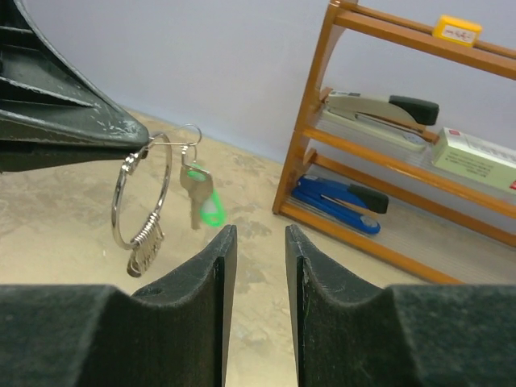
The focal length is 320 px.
How much lateral travel brings the tool tip in line with the blue stapler at (343, 201) (cm)? A rough figure will do. 13 cm right
Distance of the blue stapler at (343, 201) from the lens (cm)? A rough figure will do. Approx. 51 cm
